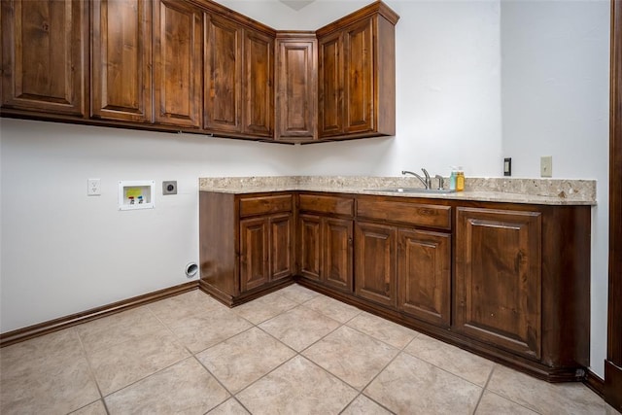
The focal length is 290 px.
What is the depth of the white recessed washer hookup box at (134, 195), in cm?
227.9
